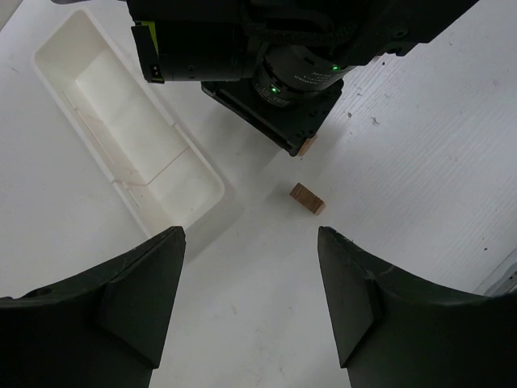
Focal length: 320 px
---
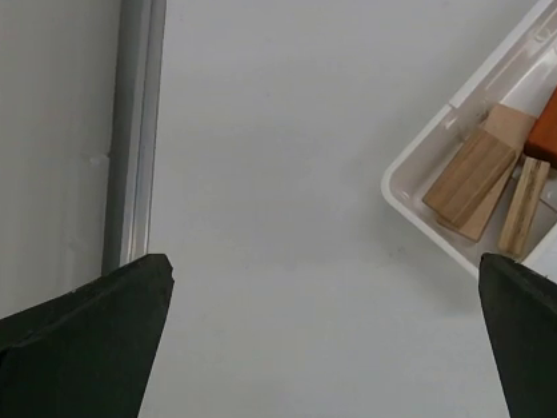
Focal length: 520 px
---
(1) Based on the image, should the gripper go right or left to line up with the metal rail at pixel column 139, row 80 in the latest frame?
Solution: left
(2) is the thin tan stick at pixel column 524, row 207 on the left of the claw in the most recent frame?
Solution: no
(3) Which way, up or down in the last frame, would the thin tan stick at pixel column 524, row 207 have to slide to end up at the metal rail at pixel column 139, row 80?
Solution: up
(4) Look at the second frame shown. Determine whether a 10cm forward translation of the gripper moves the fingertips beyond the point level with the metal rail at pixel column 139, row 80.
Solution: no
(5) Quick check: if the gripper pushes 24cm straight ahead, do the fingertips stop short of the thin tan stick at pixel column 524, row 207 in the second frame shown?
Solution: no
